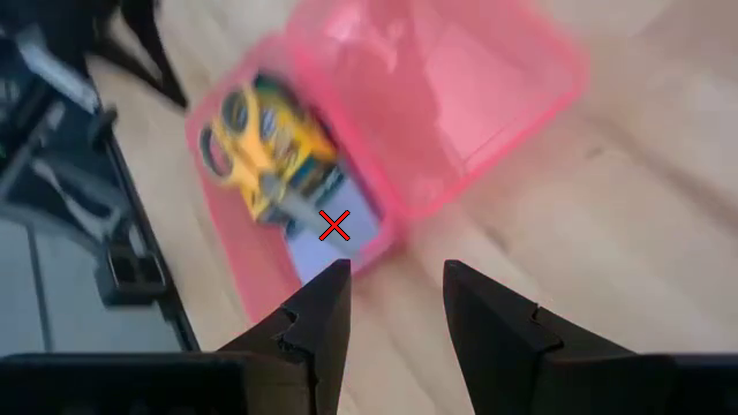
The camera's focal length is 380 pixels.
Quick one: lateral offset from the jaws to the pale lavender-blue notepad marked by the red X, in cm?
left: 3.4
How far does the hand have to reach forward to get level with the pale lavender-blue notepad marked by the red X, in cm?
15.3
